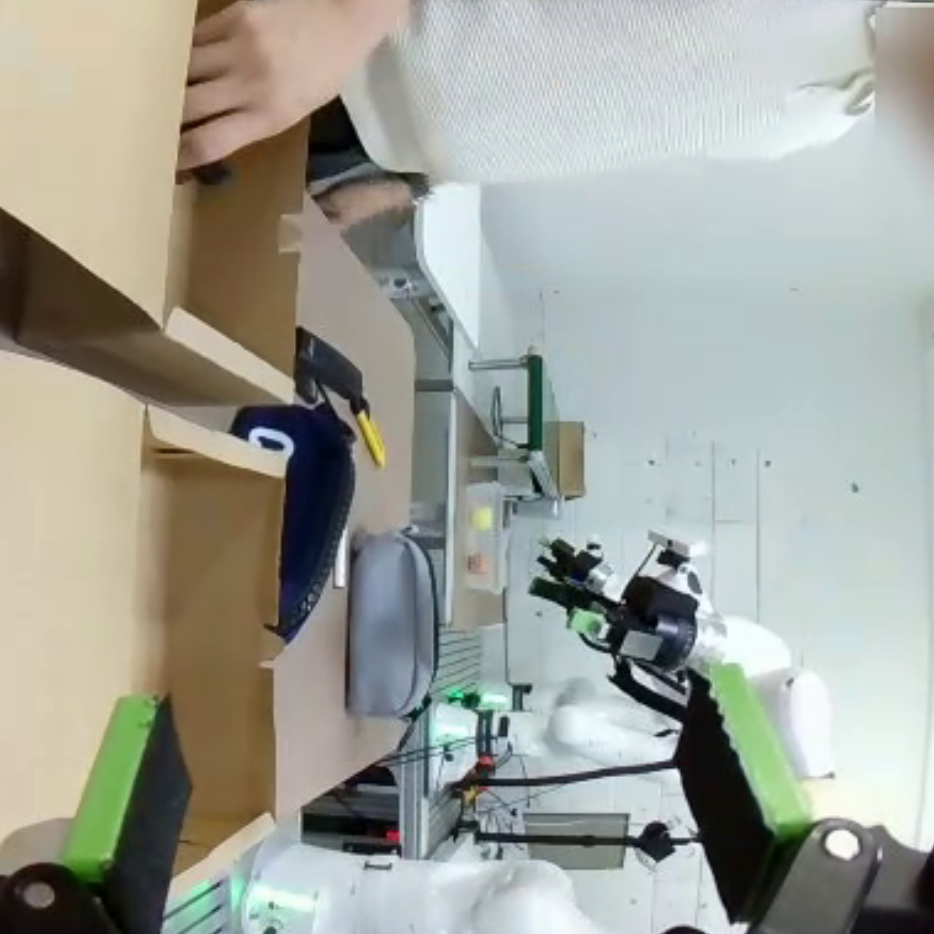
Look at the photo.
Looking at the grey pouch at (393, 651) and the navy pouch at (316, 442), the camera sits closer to the navy pouch.
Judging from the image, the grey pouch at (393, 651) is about 21 centimetres long.
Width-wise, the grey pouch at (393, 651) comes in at 10 centimetres.
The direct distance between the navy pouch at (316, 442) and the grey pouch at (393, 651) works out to 35 centimetres.
